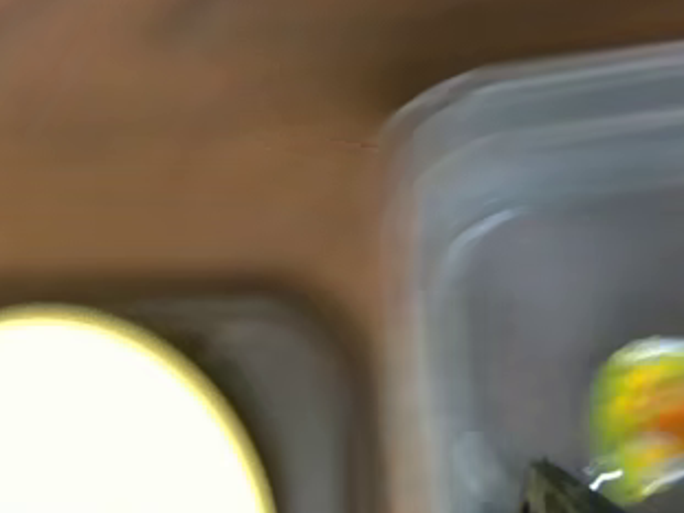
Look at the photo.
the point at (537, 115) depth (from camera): 278 millimetres
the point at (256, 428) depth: 268 millimetres
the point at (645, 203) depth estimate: 269 millimetres
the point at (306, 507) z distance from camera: 263 millimetres
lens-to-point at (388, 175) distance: 280 millimetres
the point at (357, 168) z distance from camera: 281 millimetres
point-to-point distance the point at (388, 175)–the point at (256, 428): 109 millimetres
